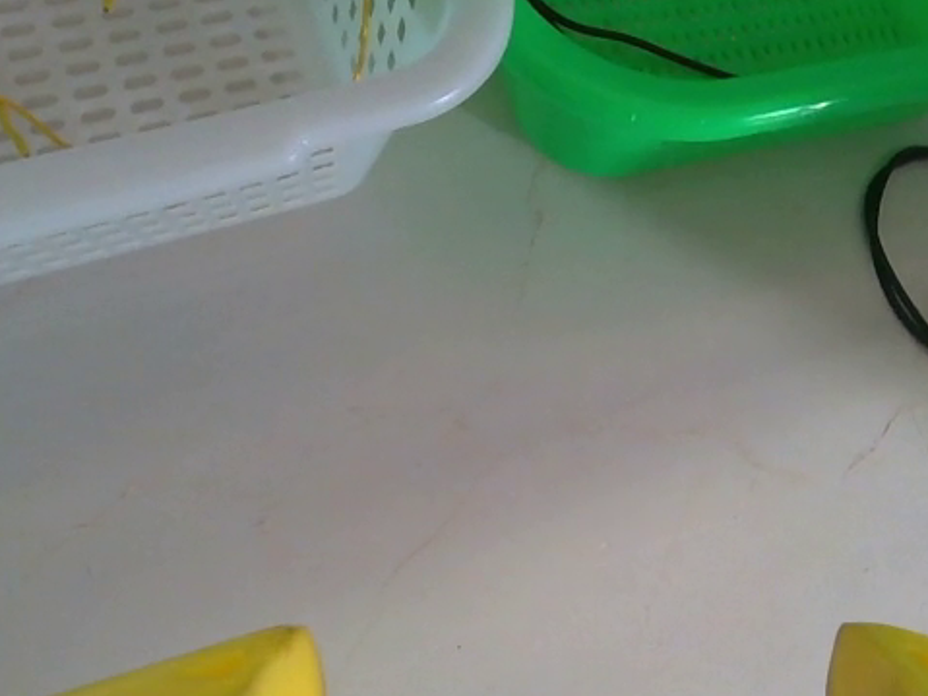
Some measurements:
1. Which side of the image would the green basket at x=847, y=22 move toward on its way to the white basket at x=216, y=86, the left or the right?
left
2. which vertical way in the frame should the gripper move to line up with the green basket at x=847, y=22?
up
